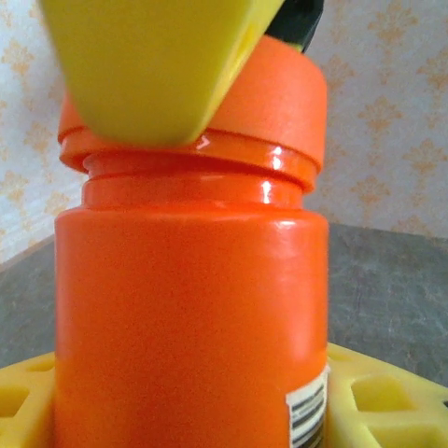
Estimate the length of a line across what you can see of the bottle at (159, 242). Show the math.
Real size ≈ 4.5 cm
Edges: (56, 242), (327, 242)
Size in the image = 327 − 56 = 271 px
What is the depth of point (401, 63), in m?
0.515
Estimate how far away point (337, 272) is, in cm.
46.8
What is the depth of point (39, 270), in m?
0.540
